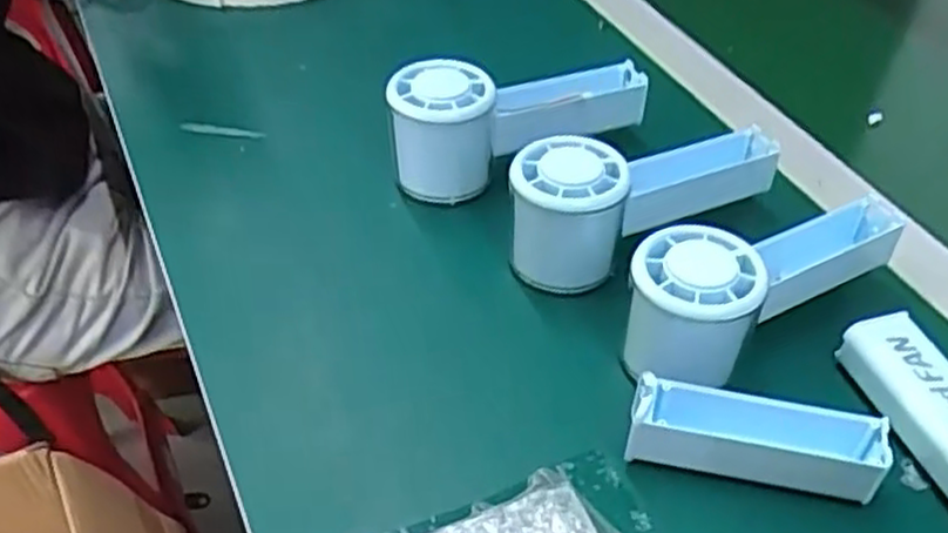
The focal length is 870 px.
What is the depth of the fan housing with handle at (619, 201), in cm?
45.0
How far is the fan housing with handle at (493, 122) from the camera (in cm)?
49.3
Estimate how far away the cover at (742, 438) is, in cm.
36.2
